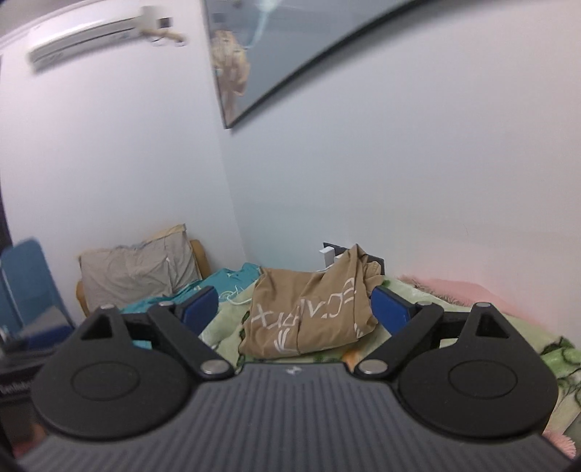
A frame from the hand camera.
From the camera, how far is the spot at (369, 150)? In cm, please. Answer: 56.9 cm
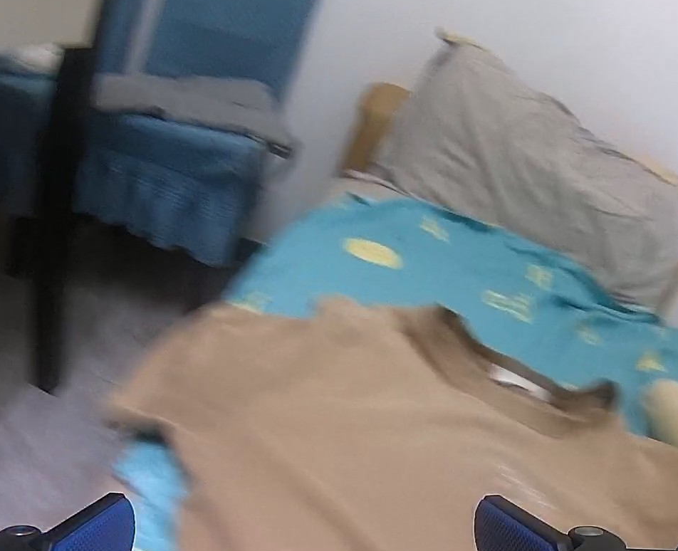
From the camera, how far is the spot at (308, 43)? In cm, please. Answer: 116.2 cm
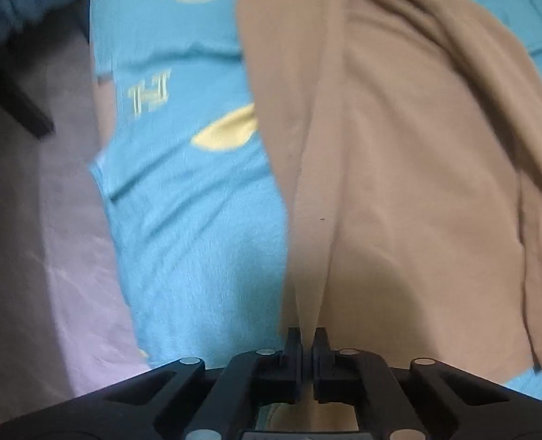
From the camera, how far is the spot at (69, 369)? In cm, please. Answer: 56.9 cm
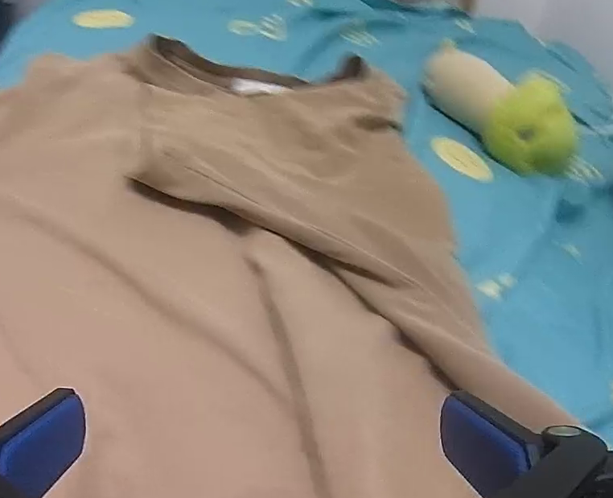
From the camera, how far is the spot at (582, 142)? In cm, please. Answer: 73.1 cm
